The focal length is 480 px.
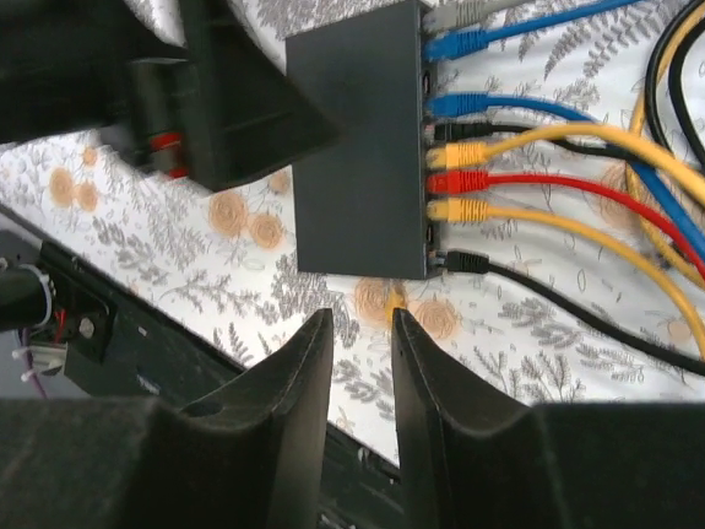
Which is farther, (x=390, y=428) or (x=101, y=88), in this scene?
(x=390, y=428)

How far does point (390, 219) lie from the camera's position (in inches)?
11.18

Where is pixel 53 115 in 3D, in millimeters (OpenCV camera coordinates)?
(-117, -58, 189)

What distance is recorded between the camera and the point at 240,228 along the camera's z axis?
0.39m

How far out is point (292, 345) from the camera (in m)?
0.11

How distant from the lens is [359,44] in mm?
286

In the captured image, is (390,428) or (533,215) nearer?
(533,215)

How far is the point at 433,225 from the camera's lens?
30.0 centimetres

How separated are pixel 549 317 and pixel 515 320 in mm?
20

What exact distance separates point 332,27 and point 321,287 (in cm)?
17.5

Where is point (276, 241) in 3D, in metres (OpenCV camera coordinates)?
(-0.058, -0.018, 0.370)

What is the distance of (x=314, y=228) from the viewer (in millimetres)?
320

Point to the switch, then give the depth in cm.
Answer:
(359,142), 29.0 cm

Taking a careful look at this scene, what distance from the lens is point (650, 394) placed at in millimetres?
266

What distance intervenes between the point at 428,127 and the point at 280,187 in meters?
0.13

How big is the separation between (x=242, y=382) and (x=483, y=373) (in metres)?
0.25

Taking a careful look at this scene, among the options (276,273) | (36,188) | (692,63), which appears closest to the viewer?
(692,63)

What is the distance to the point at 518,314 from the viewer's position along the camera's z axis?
0.965 feet
